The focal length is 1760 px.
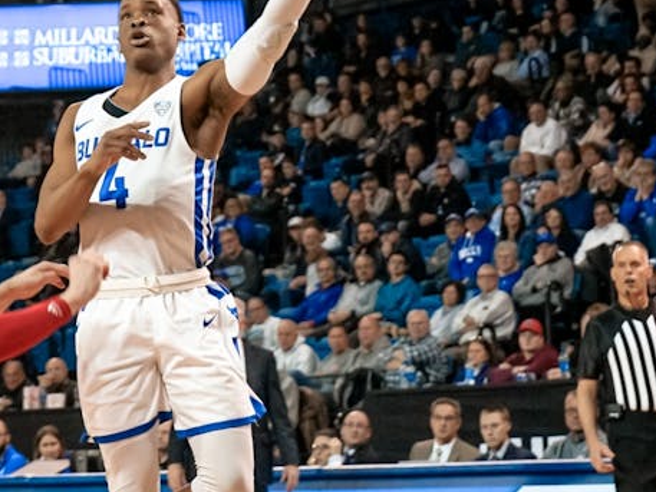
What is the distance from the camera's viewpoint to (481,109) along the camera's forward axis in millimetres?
18825

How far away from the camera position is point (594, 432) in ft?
29.4

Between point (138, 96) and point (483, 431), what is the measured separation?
224 inches

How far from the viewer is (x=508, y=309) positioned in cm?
1449

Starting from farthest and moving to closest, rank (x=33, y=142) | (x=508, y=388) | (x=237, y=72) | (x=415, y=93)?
(x=33, y=142), (x=415, y=93), (x=508, y=388), (x=237, y=72)

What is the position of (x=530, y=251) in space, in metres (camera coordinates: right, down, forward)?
(1.77, 0.05, 15.54)

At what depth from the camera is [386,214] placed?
17905 mm

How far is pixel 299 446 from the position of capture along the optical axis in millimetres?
12961

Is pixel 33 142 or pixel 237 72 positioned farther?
pixel 33 142

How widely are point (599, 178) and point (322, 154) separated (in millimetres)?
5325

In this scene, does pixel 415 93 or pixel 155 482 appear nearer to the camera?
pixel 155 482

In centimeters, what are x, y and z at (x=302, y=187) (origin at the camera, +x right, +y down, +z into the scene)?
(-29, -66, 1982)

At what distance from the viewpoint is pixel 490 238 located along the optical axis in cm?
1594

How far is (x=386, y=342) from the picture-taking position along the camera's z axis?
47.4 ft

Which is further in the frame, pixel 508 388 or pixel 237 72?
pixel 508 388

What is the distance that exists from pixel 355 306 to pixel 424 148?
3.47 metres

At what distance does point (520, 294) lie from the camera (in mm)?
14763

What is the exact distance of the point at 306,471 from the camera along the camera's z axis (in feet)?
36.8

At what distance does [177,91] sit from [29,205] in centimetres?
1692

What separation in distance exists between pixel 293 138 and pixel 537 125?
15.4 ft

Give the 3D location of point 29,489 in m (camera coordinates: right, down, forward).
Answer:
(-2.09, 1.71, 12.27)

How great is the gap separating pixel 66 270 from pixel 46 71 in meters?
21.7

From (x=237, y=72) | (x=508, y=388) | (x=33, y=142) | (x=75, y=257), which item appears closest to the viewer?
(x=75, y=257)
